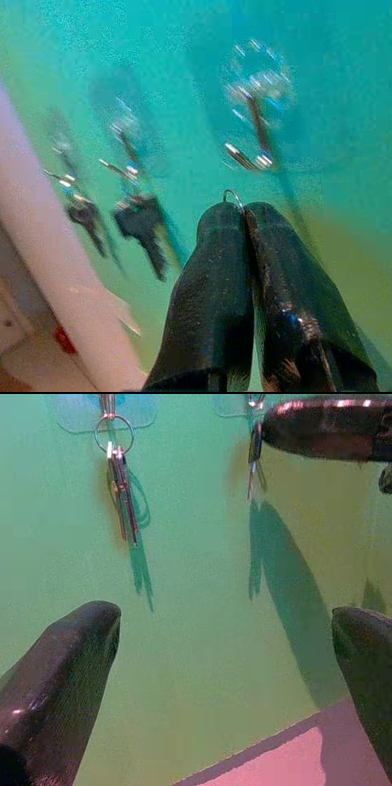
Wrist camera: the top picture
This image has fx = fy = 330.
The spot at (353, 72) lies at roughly 8.3 cm from the camera.
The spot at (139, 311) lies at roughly 30.0 cm from the camera.
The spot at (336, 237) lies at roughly 10.8 cm from the camera.
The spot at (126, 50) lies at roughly 14.7 cm from the camera.
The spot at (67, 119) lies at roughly 23.4 cm from the camera.
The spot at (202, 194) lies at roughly 15.0 cm from the camera.
